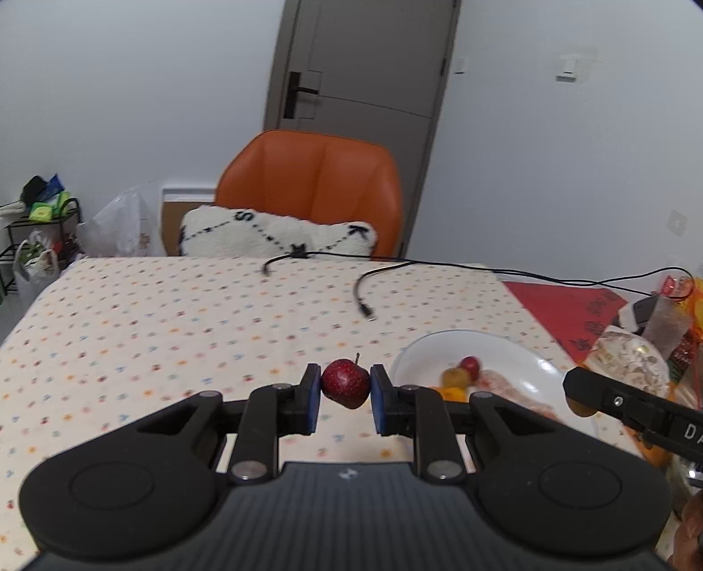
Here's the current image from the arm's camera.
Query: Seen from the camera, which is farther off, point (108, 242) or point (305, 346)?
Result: point (108, 242)
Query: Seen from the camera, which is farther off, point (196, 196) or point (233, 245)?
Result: point (196, 196)
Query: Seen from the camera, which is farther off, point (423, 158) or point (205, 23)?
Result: point (423, 158)
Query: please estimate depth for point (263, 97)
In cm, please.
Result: 133.1 cm
